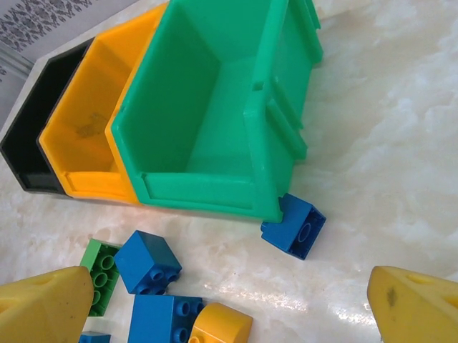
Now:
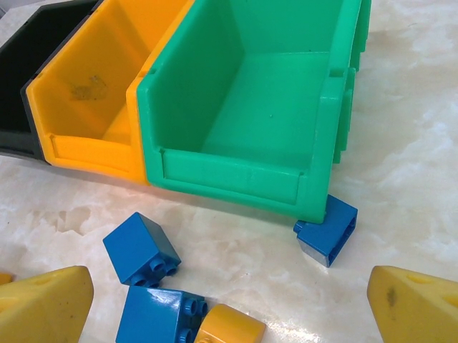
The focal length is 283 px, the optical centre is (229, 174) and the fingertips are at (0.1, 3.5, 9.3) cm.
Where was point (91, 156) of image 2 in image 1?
[97, 186]
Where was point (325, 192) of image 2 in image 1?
[273, 194]
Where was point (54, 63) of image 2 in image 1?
[57, 113]
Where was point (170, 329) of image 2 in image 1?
[166, 330]
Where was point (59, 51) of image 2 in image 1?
[59, 101]
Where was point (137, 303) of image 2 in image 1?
[141, 309]
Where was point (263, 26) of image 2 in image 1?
[228, 35]
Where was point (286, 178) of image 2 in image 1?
[240, 186]
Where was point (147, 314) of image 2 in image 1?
[149, 318]
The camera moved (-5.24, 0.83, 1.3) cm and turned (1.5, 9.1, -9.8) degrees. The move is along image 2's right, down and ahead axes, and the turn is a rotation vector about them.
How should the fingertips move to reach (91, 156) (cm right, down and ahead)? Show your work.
Same point in image 1: (97, 186)
Lens distortion: small
With the camera's turn undone = (97, 186) rotated by (-1.5, -9.1, 9.8) degrees = (37, 166)
Shift in x = 37 - 91 = -54 px
Pixels from centre = 37 - 229 = -192 px
Depth = (focal length * move right - pixels from centre * move ahead) / shift = (283 * (-5.24) - (-192) * 1.3) / (-54) = (-1482.92 - (-249.6)) / (-54) = -1233.32 / (-54) = 22.8 cm
Right of the camera = (x - centre x) * depth / focal length = (91 - 229) * 22.8 / 283 = -11.1 cm
Down from the camera = (y - centre y) * depth / focal length = (156 - 174) * 22.8 / 283 = -1.5 cm
Offset = (right, down, depth) - fingertips = (-11.1, -1.5, 22.8) - (0.1, 3.5, 9.3) = (-11.2, -5.0, 13.5) cm
Is that point where the fingertips would close? no
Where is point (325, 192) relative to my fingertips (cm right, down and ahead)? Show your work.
Same point in image 1: (273, 194)
Lens distortion: small
With the camera's turn undone = (273, 194) rotated by (-1.5, -9.1, 9.8) degrees = (223, 205)
Shift in x = 223 - 325 = -102 px
Pixels from centre = 223 - 229 = -6 px
Depth = (focal length * move right - pixels from centre * move ahead) / shift = (283 * (-5.24) - (-6) * 1.3) / (-102) = (-1482.92 - (-7.8)) / (-102) = -1475.12 / (-102) = 14.5 cm
Right of the camera = (x - centre x) * depth / focal length = (325 - 229) * 14.5 / 283 = 4.9 cm
Down from the camera = (y - centre y) * depth / focal length = (192 - 174) * 14.5 / 283 = 0.9 cm
Offset = (right, down, depth) - fingertips = (4.9, 0.9, 14.5) - (0.1, 3.5, 9.3) = (4.8, -2.6, 5.2) cm
Is that point where the fingertips would close? no
